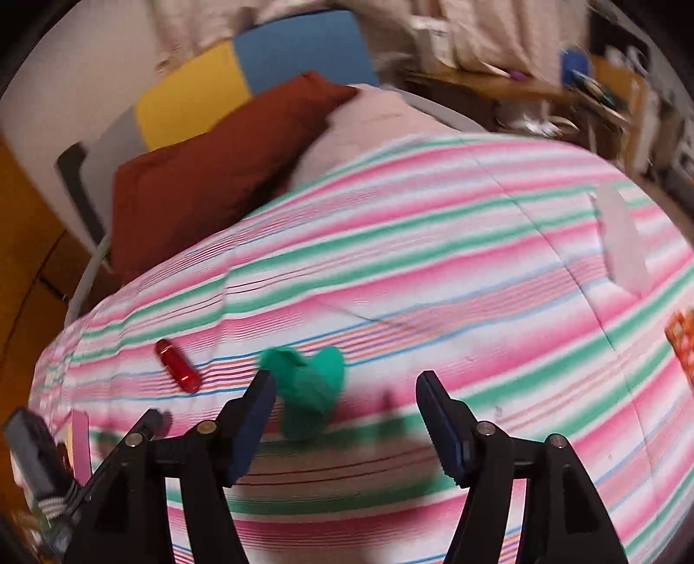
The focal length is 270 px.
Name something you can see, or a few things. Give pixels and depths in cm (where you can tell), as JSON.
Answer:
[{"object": "red case", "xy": [178, 365], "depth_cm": 20.5}, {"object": "white sheet", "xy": [623, 243]}]

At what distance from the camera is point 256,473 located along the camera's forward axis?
0.159 m

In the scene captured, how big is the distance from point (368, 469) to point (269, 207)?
334 mm

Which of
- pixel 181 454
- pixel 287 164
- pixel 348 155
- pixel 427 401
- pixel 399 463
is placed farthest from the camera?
pixel 287 164

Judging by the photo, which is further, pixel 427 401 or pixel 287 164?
pixel 287 164

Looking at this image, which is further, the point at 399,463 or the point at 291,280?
the point at 291,280

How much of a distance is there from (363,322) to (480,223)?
0.154 metres

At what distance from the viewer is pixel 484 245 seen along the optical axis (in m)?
0.218

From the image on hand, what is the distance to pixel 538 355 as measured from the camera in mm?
154

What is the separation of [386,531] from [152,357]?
11.35 inches

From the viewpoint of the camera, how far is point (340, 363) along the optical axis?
19.2 cm

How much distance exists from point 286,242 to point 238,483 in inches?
9.44

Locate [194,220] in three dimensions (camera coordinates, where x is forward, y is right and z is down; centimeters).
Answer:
(38.3, -25.5, -14.0)

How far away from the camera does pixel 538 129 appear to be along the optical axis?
516 millimetres

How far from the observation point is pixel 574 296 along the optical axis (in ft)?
0.542

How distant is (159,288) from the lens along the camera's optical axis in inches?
12.30

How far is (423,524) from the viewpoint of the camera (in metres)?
0.116

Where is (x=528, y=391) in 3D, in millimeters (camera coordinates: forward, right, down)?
(143, 125, 60)
